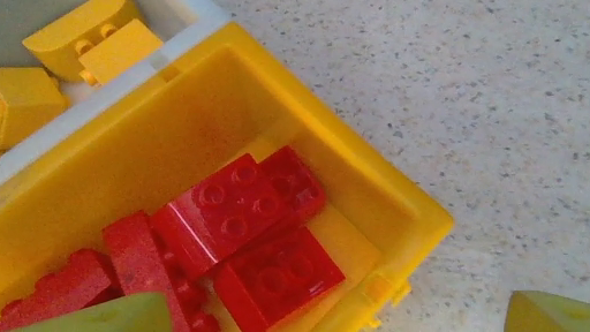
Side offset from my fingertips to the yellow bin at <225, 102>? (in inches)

Left: 1.9 in

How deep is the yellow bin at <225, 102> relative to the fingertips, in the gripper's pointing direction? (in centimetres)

12.1 cm

